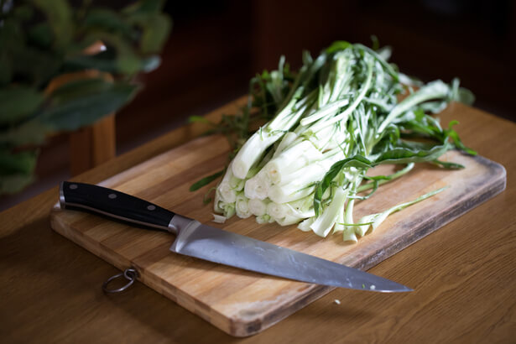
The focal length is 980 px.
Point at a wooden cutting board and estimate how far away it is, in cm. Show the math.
Pixel: (259, 290)
Edge pixels: (61, 233), (504, 186)
Size in the image = √((504 - 61)² + (233 - 186)²) = 445 px
Physical size ≈ 42.6 cm
Depth = focal length × physical size / size in the image = 980 × 42.6 / 445 = 93.8 cm
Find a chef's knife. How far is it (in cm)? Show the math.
Pixel: (221, 242)
Edge pixels: (59, 191), (409, 289)
Size in the image = √((409 - 59)² + (289 - 191)²) = 363 px
Physical size ≈ 33.4 cm
Depth = focal length × physical size / size in the image = 980 × 33.4 / 363 = 90.2 cm
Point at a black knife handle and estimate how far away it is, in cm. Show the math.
Pixel: (114, 205)
Edge pixels: (59, 190), (170, 220)
Size in the image = √((170 - 59)² + (220 - 190)²) = 115 px
Physical size ≈ 11.1 cm
Depth = focal length × physical size / size in the image = 980 × 11.1 / 115 = 94.6 cm
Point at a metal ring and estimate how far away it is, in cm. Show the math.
Pixel: (127, 275)
Edge pixels: (102, 289), (137, 272)
Size in the image = √((137 - 102)² + (289 - 272)²) = 39 px
Physical size ≈ 3.6 cm
Depth = focal length × physical size / size in the image = 980 × 3.6 / 39 = 90.5 cm
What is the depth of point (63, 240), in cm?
96.7
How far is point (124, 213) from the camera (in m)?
0.942
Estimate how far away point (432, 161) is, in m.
1.048
